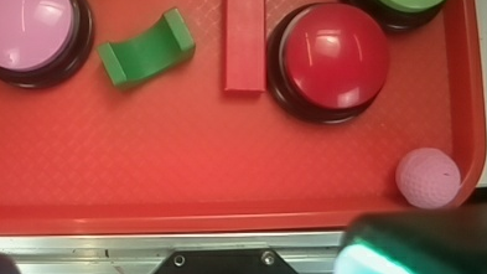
Question: To keep the red-domed button @ 329,58 from colliding with the red bar @ 244,27, which sideways direction in the image should it not be moved, right or left?
Answer: left

Question: To narrow the gap between the red-domed button @ 329,58 and the green arch block @ 145,51 by nudging only the green arch block @ 145,51, which side of the green arch block @ 145,51 do you touch, right or left, in the camera's view?
Answer: left

Question: If the pink ball @ 428,175 stays put and the red bar @ 244,27 is nudged so they touch, which way is the red bar @ 244,27 nudged, left or right, as the camera sees it?
Answer: right

Question: To check whether a tray fits between them, you run a ruler from the green arch block @ 145,51 toward the pink-domed button @ 27,22. Which way in the picture does it point, right or left?
Answer: left

